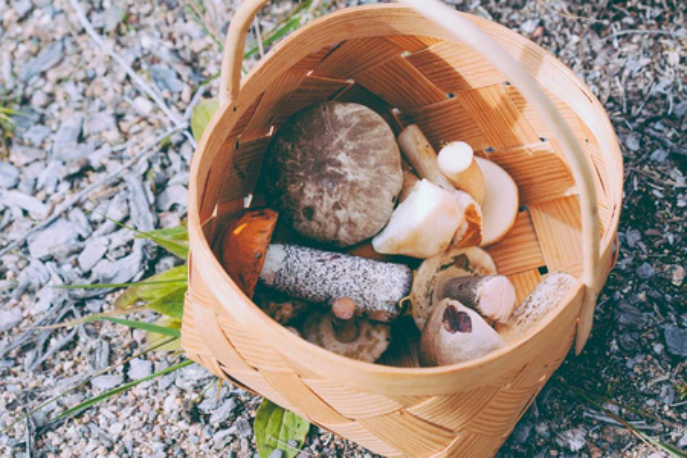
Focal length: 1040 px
| the large brown mushroom cap at [335, 173] width estimate | 9.9 cm |
| the white mushroom cap at [420, 223] width estimate | 4.2 cm |
| the white mushroom cap at [420, 223] actual length | 6.3 cm |
| range the green grass blade at [118, 391] to the grey stone at [52, 238] | 16.4 cm |
